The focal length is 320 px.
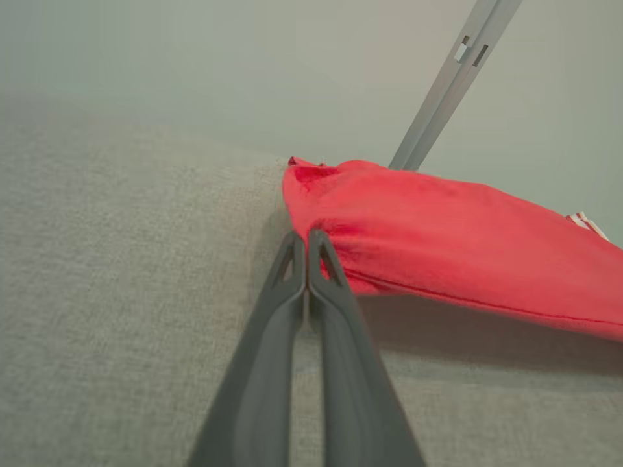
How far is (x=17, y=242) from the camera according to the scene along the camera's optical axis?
147mm

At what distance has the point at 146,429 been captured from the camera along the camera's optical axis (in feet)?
0.365

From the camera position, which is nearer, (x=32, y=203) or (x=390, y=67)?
(x=32, y=203)

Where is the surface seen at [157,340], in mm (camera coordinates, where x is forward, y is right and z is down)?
(135, -66, 46)

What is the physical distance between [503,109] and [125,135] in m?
0.613

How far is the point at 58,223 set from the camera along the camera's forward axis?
0.532ft

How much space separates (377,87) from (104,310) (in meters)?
0.531

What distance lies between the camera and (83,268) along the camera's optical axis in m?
0.148

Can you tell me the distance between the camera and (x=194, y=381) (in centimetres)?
12.8

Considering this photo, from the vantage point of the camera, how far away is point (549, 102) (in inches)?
22.26

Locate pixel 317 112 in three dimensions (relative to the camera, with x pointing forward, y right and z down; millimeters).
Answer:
(563, 10, -217)

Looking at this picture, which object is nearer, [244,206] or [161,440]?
[161,440]

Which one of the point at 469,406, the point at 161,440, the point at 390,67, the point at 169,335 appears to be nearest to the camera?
the point at 161,440

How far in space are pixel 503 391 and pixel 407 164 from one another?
529 mm

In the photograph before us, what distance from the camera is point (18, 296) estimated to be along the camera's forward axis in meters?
0.129

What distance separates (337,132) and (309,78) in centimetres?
11.0

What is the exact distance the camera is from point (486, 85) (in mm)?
549
